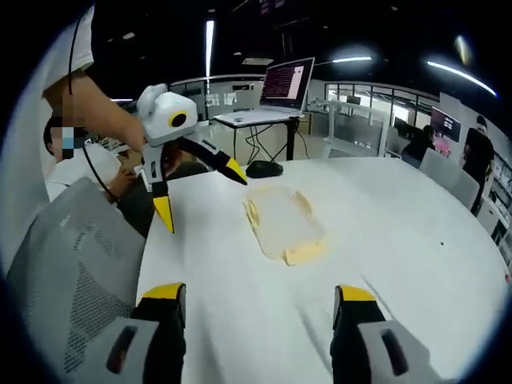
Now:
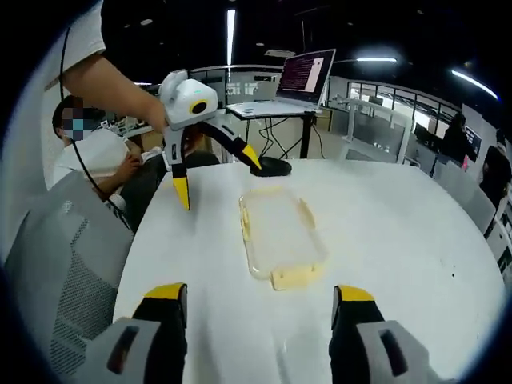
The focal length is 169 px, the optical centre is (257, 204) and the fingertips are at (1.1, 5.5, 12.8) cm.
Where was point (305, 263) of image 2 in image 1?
[309, 241]
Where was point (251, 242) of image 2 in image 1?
[260, 229]
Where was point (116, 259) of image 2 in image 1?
[128, 269]
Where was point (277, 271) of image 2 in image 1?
[288, 249]
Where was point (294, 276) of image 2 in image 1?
[302, 252]
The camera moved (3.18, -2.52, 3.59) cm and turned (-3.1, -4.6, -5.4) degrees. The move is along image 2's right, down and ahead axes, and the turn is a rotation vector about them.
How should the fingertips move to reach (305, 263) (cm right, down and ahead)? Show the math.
In image 1: (309, 241)
Lens distortion: too large to triangulate
Estimated depth ≈ 20.9 cm
Right of the camera ≈ 6.4 cm
Down from the camera ≈ 7.9 cm
Offset = (right, down, depth) - fingertips = (6.4, 7.9, 20.9) - (1.1, 5.5, 12.8) = (5.3, 2.4, 8.1) cm
If I closed now, would that point be between the fingertips? no
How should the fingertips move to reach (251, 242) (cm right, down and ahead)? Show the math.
In image 1: (260, 229)
Lens distortion: small
Corrected for the turn = (260, 229) rotated by (3.1, 4.6, 5.4) degrees = (272, 221)
Parallax in x = 272 - 251 = 21 px
Pixels from centre = 272 - 257 = 15 px
Depth = (focal length × move right - pixels from centre × move ahead) / parallax = (169 × 3.18 - 15 × 3.59) / 21 = (537.42 - 53.85) / 21 = 483.57 / 21 = 23.0 cm
Right of the camera ≈ -0.7 cm
Down from the camera ≈ 5.3 cm
Offset = (right, down, depth) - fingertips = (-0.7, 5.3, 23.0) - (1.1, 5.5, 12.8) = (-1.8, -0.2, 10.2) cm
If I closed now, would that point be between the fingertips? no
